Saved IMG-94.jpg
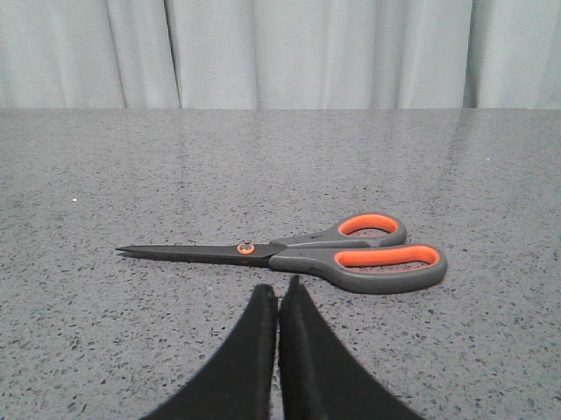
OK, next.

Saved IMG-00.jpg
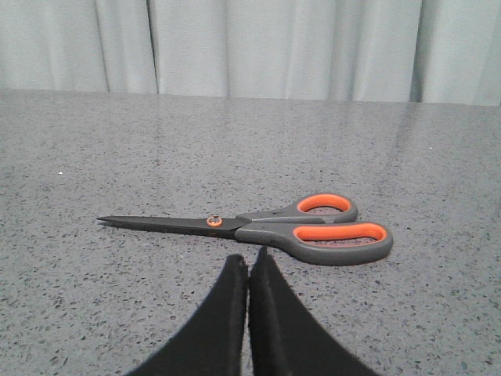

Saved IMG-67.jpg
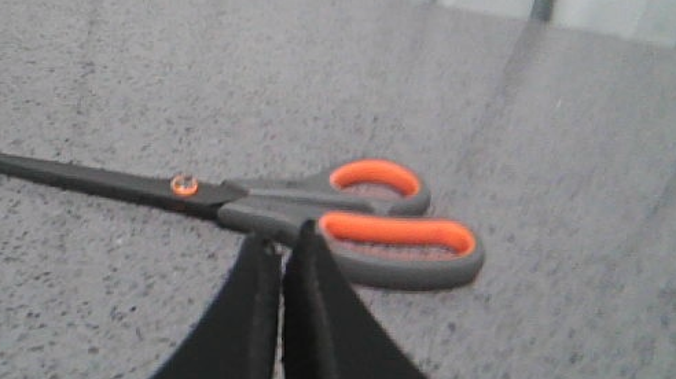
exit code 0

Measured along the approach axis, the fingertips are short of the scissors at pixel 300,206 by 0.13 m.
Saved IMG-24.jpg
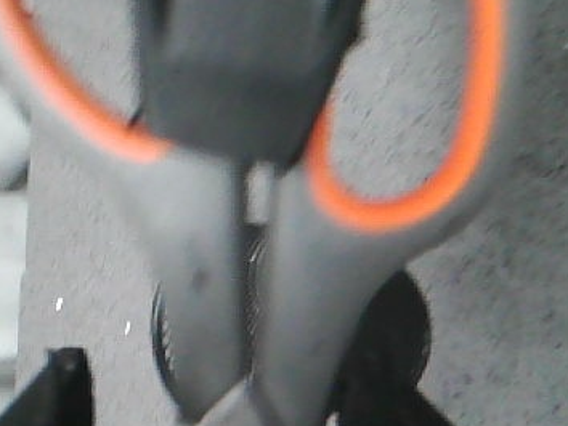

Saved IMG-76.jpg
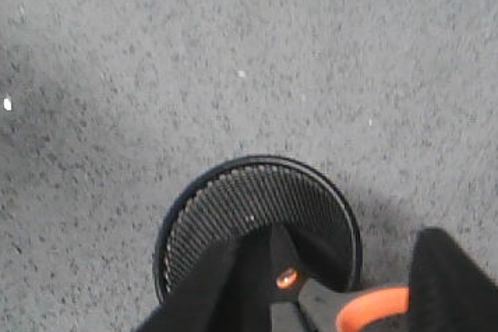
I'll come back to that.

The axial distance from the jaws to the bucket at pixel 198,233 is 0.18 m.
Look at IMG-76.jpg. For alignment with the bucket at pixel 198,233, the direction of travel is left.
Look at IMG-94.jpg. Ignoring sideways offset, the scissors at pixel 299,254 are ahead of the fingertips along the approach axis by 0.13 m.
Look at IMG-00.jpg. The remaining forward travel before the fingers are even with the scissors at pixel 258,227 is 0.13 m.
